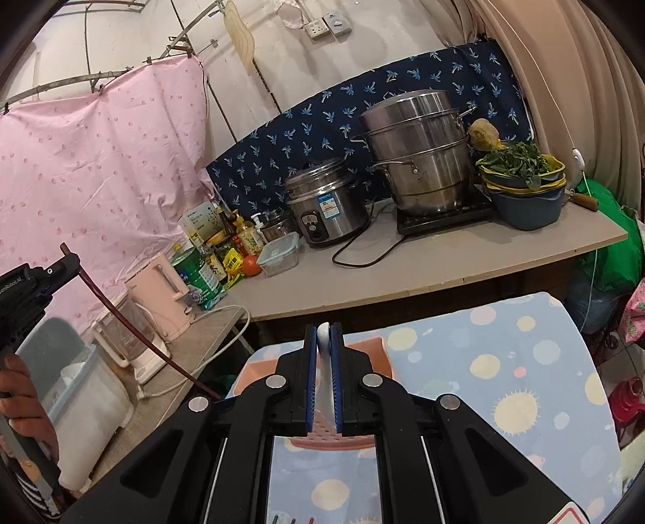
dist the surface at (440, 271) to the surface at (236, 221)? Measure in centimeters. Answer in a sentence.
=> The distance separating the surface at (440, 271) and the surface at (236, 221) is roughly 84.2 centimeters.
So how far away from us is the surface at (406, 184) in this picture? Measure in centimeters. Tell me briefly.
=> The surface at (406, 184) is at a depth of 59.2 centimeters.
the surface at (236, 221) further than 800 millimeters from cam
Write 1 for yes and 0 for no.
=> 1
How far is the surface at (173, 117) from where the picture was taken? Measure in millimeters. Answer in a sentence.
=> The distance between the lens and the surface at (173, 117) is 851 millimeters.
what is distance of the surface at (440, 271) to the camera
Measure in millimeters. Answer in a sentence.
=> The surface at (440, 271) appears at a camera distance of 485 millimeters.
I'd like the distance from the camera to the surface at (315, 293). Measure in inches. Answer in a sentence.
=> The surface at (315, 293) lies at roughly 24.5 inches from the camera.
